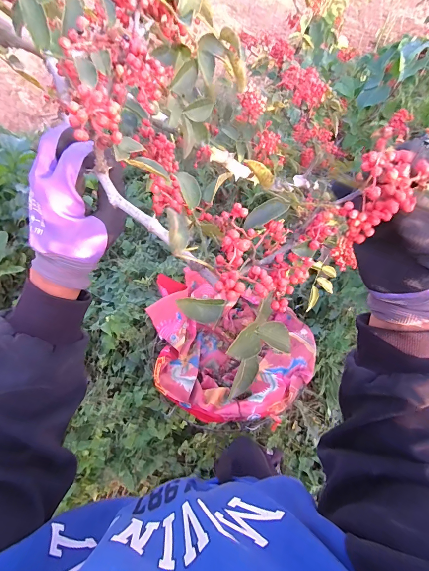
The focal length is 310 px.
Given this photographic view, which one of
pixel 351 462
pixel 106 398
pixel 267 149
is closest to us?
pixel 351 462

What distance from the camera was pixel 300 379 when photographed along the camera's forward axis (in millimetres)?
1120

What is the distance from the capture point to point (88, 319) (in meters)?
1.334

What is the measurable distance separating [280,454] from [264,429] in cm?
13.2

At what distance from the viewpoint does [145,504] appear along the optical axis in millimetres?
315

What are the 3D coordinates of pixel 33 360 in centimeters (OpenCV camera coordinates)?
(-16.7, 6.9, 28.6)

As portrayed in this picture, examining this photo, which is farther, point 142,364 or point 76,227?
point 142,364

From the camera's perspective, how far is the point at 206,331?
4.673 feet

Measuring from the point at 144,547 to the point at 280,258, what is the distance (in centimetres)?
24.8

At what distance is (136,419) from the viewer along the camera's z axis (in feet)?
3.689

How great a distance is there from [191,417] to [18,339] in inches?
39.06

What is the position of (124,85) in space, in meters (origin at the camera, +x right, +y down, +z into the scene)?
(-0.062, -0.139, 0.214)

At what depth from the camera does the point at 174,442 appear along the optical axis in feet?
3.819

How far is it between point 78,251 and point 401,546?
34.2 centimetres

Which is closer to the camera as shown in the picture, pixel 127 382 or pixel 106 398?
pixel 106 398

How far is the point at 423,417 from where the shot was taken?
0.281 m

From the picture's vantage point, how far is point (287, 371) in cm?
118.2

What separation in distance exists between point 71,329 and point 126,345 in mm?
969

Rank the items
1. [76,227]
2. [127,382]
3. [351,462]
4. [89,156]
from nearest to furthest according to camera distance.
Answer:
[89,156], [76,227], [351,462], [127,382]

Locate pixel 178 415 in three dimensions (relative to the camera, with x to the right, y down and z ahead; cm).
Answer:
(-13.7, 48.7, 116.1)

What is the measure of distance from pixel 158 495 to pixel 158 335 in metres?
0.979

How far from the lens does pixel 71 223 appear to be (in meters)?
0.268

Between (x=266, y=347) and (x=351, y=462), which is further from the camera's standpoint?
(x=266, y=347)
